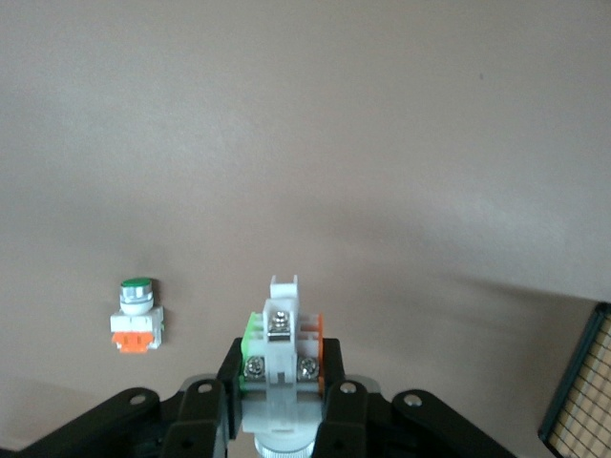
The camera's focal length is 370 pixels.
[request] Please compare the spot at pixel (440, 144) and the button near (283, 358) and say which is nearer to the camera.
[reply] Looks like the button near (283, 358).
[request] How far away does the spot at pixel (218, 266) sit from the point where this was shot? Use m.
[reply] It's about 0.348 metres away.
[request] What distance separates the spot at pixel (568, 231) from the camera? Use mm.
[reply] The depth is 354 millimetres.
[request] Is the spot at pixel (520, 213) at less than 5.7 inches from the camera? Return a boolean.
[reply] false
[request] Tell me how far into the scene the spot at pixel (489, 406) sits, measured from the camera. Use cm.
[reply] That's 38.0 centimetres.
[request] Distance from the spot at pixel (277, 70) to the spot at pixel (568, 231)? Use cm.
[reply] It comes to 31.4 centimetres.
